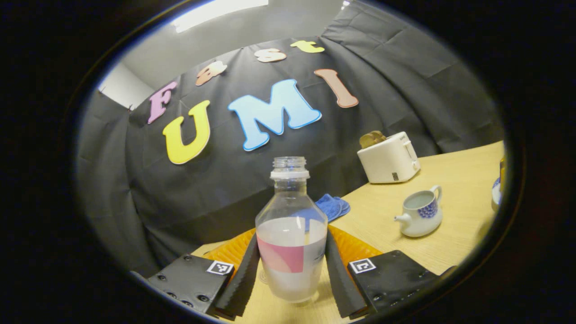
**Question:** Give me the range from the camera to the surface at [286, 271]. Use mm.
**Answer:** About 87 mm from the camera.

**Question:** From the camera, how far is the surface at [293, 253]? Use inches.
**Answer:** It's 3.4 in away.

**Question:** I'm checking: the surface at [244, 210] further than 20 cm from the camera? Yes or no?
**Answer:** yes

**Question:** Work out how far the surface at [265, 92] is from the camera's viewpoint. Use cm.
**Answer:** 63.8 cm.

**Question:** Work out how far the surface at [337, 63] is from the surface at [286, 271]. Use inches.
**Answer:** approx 43.8 in

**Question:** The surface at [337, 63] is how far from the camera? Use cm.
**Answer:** Roughly 69.4 cm from the viewpoint.

